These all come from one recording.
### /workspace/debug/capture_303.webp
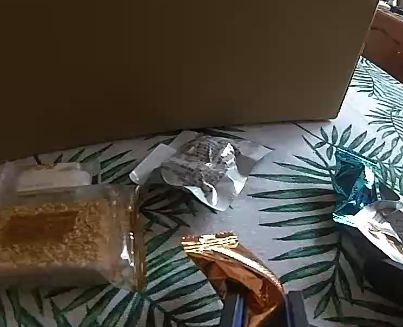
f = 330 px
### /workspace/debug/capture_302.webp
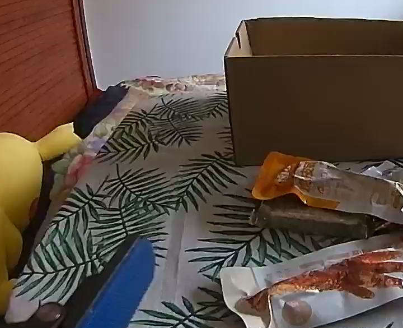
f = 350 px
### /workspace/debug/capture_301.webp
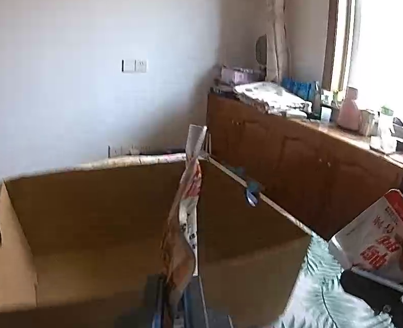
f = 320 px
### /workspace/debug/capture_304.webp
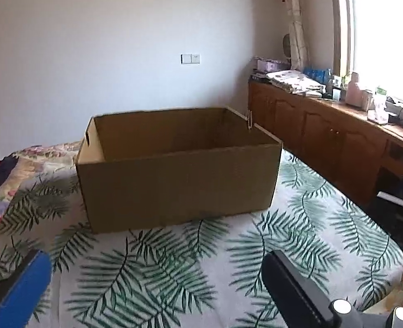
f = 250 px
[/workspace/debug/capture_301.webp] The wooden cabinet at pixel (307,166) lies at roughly 64.0 in from the camera.
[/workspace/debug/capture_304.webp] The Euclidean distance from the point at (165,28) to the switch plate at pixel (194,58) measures 14.9 in.
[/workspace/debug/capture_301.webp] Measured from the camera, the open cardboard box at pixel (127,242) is 18.1 in away.
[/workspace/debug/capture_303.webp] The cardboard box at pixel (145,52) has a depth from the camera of 7.5 in.
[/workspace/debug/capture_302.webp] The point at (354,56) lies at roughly 11.2 in from the camera.
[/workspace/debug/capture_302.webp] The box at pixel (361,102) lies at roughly 12.2 in from the camera.
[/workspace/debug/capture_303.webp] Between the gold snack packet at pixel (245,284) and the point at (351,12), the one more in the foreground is the gold snack packet at pixel (245,284).
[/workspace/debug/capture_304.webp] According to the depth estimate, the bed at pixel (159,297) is 10.4 in from the camera.
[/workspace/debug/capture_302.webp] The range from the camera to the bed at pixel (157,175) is 15.1 in.
